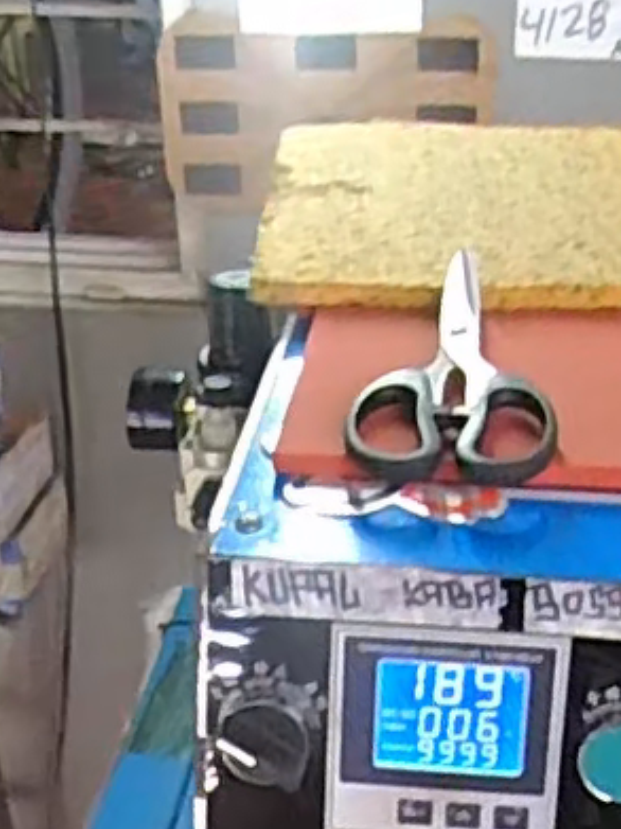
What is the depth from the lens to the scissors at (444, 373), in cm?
45.1
